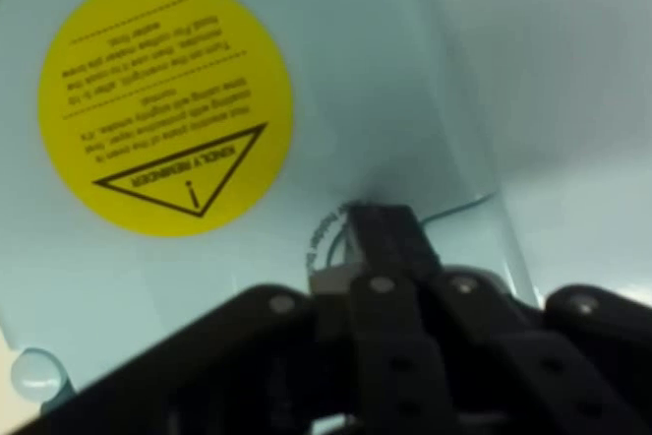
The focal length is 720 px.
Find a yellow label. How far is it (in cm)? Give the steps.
Pixel: (163, 82)
Endpoints: (38, 106), (291, 106)
Size in pixels = 291 - 38 = 253 px
Physical size: about 6.4 cm
Distance from the camera = focal length * physical size / size in pixels = 720 * 6.4 / 253 = 18.2 cm
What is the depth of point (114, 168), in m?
0.183
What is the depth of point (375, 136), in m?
0.173
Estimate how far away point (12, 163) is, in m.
0.188
